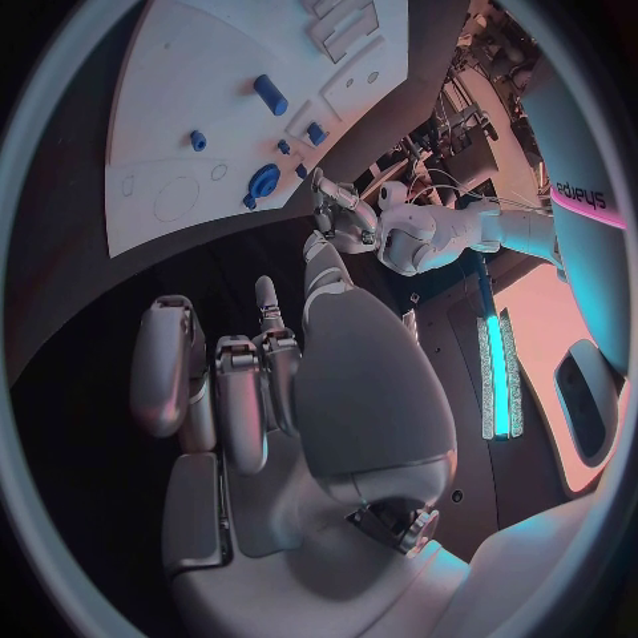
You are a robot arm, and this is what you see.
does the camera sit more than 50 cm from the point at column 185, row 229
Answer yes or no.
no
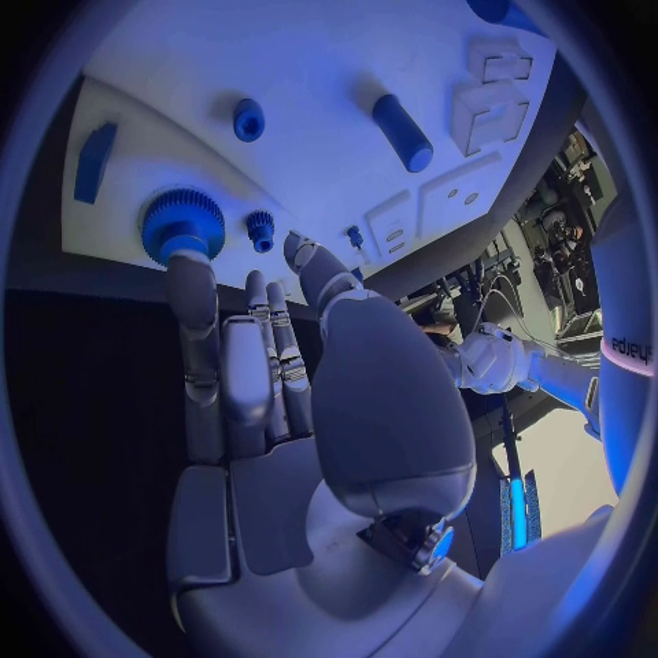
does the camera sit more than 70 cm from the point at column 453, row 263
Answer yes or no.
no
